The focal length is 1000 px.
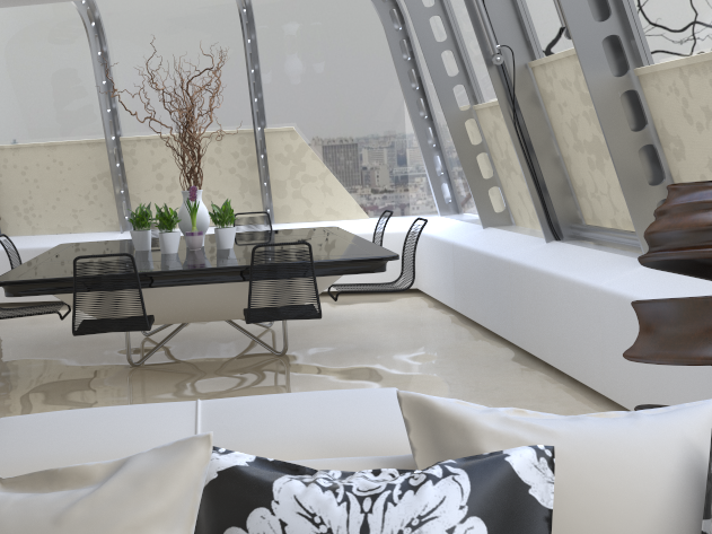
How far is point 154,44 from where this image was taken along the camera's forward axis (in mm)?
9912

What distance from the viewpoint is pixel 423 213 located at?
1041 centimetres

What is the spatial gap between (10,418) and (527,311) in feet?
15.6

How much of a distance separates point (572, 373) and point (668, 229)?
2.95m

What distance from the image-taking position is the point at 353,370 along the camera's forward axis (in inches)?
256

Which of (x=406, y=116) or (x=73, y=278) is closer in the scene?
(x=73, y=278)

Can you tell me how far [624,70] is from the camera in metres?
5.29

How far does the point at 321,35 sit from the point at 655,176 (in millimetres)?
5115

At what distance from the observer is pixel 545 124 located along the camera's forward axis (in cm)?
668

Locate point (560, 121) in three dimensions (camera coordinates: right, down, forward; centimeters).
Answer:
(130, -93, 646)

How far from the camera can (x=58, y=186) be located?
10.5m

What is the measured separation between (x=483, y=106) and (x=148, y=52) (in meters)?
3.83

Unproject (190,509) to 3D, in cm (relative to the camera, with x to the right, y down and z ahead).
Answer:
(-24, 35, 147)

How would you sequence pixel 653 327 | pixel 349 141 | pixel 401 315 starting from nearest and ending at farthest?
pixel 653 327, pixel 401 315, pixel 349 141

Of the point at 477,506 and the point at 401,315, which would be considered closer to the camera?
the point at 477,506

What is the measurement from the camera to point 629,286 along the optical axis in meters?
5.09

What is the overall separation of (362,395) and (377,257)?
12.9ft

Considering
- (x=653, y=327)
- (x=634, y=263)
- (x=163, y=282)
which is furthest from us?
(x=163, y=282)

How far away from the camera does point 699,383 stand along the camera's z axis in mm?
4333

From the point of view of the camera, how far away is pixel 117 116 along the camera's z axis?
10.2 metres

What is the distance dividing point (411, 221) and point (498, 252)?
2.93 metres

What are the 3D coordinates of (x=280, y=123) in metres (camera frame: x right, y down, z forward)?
(-0.77, -1.46, 10.14)

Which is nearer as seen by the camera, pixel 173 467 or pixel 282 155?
pixel 173 467
